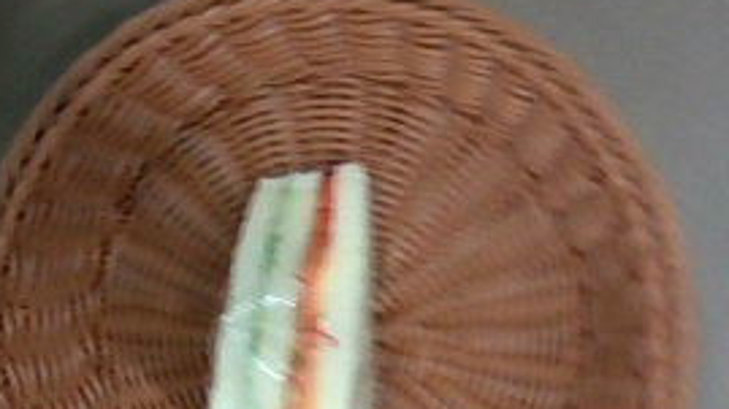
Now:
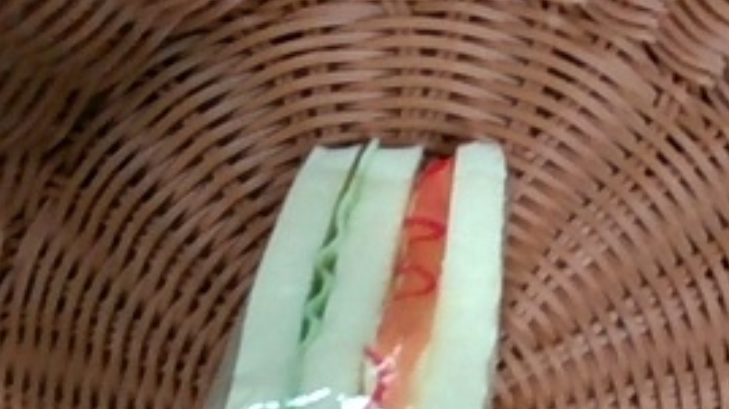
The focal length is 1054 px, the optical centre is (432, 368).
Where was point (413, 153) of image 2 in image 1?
[316, 173]
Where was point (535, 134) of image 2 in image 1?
[385, 154]
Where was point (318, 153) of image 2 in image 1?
[265, 181]
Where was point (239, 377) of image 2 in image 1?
[234, 296]
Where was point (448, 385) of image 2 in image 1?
[340, 286]
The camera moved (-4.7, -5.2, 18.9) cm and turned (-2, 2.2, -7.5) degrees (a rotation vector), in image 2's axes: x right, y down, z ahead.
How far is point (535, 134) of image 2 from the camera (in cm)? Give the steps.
Same point in image 1: (385, 154)
Lens distortion: small
With the camera's turn undone = (385, 154) rotated by (2, -2.2, 7.5) degrees = (375, 108)
Disparity in x = 375 − 535 = -160 px
Pixels from centre = 375 − 432 = -57 px
Depth = (focal length × move right − pixels from centre × move ahead) / disparity = (1054 × (-4.7) − (-57) × 18.9) / (-160) = (-4953.8 − (-1077.3)) / (-160) = -3876.5 / (-160) = 24.2 cm
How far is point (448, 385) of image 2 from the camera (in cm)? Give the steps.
Same point in image 1: (340, 286)
Lens distortion: small
With the camera's turn undone = (340, 286) rotated by (2, -2.2, 7.5) degrees = (313, 235)
Disparity in y = 235 − 385 = -150 px
Pixels from centre = 235 − 368 = -133 px
Depth = (focal length × move down − pixels from centre × move ahead) / disparity = (1054 × (-5.2) − (-133) × 18.9) / (-150) = (-5480.8 − (-2513.7)) / (-150) = -2967.1 / (-150) = 19.8 cm
